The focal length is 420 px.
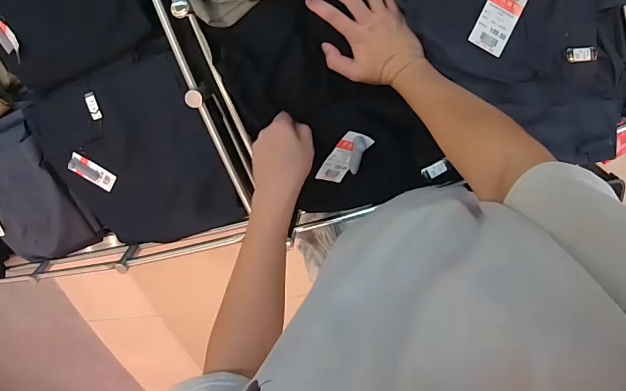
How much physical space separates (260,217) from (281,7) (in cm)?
25.9

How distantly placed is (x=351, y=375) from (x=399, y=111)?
0.39 metres

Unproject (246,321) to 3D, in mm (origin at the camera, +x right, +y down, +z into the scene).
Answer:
(-70, 137, 428)

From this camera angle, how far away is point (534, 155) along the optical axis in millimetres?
306

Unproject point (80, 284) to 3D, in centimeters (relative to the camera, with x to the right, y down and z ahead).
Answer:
(-120.5, 49.7, 190.1)

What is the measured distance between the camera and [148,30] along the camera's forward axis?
1.703 ft

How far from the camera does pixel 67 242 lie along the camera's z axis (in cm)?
77.7

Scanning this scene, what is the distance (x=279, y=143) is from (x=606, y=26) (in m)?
0.47

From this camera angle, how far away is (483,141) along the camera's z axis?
36.9 centimetres

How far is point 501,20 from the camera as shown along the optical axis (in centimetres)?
44.0

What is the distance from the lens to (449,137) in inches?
16.13

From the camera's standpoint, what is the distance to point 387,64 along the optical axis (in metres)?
0.50

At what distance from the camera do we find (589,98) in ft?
1.53

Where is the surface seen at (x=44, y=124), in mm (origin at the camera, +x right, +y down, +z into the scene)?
(-463, -111, 599)

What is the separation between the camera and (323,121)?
540 mm

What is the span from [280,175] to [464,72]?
0.27 metres
